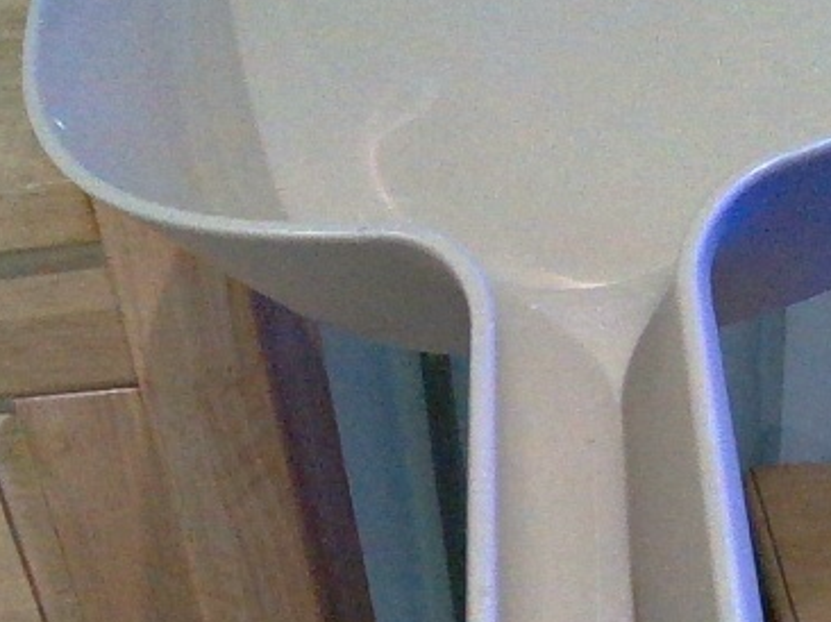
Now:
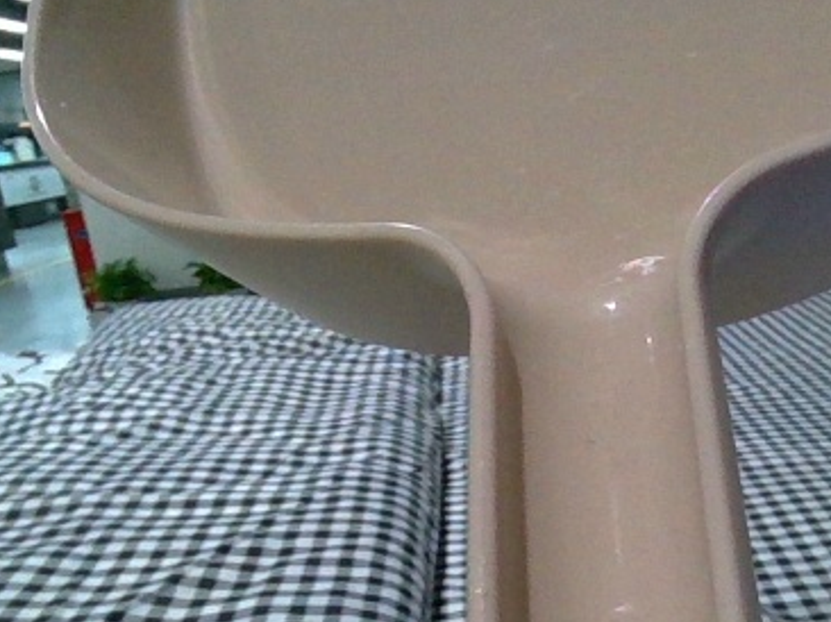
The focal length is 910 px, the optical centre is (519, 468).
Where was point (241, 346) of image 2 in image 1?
hidden
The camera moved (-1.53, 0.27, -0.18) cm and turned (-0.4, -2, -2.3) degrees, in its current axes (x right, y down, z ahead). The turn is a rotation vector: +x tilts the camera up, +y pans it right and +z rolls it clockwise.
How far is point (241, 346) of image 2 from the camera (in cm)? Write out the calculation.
Match in image 1: hidden, so can't triangulate
Depth ≈ 119.2 cm
